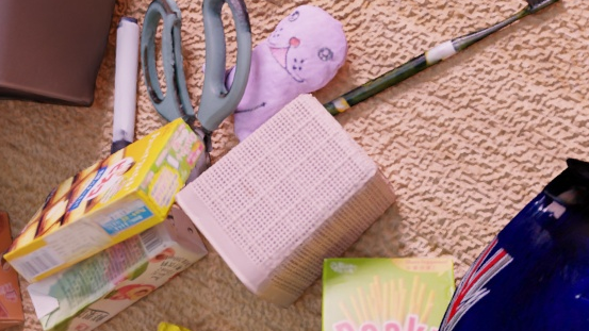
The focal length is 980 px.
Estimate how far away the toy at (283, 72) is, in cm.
69.4
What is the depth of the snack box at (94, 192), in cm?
68.8
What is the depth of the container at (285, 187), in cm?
64.7
